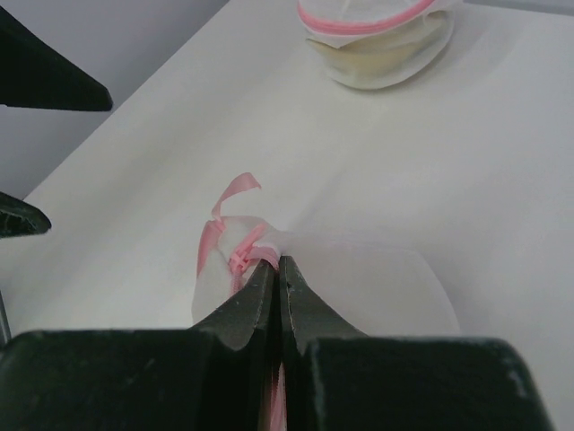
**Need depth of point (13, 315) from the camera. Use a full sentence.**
Along the camera's viewing axis, point (13, 315) is 47.7 centimetres out.

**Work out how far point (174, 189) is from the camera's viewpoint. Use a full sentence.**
In camera coordinates, point (174, 189) has a depth of 47.0 centimetres.

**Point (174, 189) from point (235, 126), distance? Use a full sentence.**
From point (174, 189) to point (235, 126) it is 12.0 centimetres.

